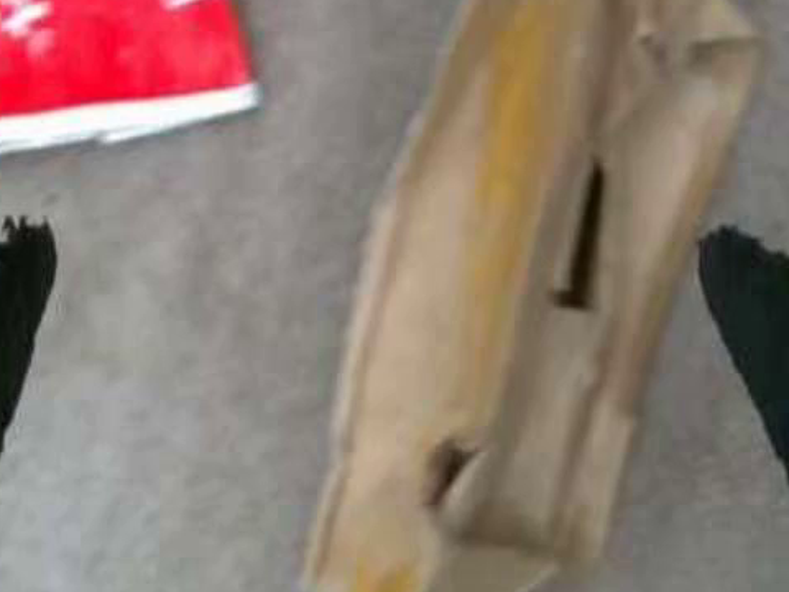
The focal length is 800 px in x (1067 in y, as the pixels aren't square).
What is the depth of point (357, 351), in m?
0.247
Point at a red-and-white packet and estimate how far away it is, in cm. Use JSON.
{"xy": [53, 28], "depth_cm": 32.0}
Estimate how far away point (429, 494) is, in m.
0.214
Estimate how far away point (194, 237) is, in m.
0.310
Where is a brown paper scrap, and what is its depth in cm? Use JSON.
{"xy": [516, 237], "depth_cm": 21.2}
